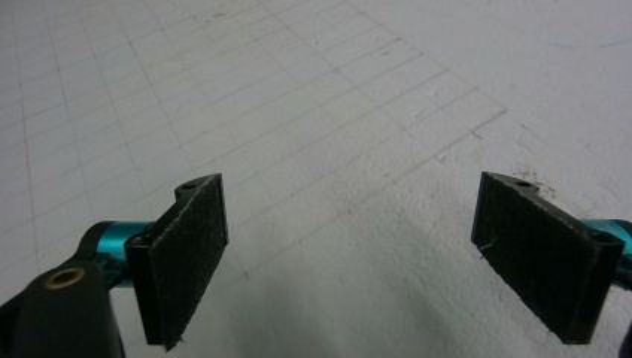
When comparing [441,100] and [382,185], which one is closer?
[382,185]

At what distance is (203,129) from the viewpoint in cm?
16.9

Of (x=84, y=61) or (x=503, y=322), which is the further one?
(x=84, y=61)

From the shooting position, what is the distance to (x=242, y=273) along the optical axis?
12.2 centimetres

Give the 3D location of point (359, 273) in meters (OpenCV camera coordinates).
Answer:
(0.016, 0.035, 0.119)

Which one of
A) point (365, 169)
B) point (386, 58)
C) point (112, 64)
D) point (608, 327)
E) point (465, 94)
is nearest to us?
point (608, 327)

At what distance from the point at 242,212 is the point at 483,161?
0.352ft

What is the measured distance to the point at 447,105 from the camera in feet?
0.534

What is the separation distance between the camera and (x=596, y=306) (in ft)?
0.203

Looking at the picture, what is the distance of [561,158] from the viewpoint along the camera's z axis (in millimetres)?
139

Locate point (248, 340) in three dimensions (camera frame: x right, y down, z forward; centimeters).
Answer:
(-2.3, 5.5, 10.9)

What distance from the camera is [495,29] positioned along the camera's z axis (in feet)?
0.641

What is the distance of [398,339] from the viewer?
0.105 m

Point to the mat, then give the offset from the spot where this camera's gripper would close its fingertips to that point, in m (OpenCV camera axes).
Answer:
[298,90], offset (-0.018, -0.055, 0.067)

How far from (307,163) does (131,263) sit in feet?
0.318

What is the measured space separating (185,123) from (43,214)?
0.076 meters

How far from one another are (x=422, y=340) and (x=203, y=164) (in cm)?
11.8

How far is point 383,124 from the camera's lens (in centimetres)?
15.9
